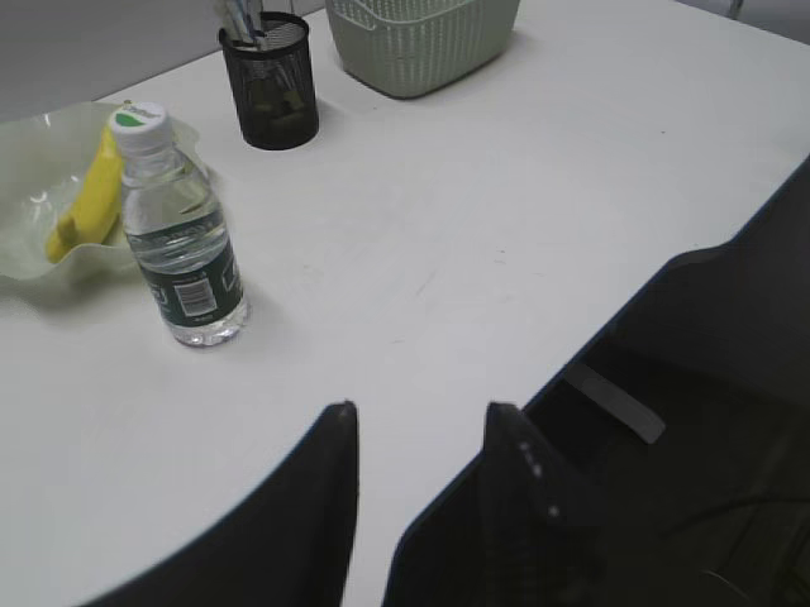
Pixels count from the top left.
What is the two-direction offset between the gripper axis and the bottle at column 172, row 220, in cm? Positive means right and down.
(-14.0, 2.6)

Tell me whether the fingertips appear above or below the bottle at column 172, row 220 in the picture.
below

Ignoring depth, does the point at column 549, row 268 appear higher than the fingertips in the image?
yes

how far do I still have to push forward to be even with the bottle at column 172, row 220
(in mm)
250

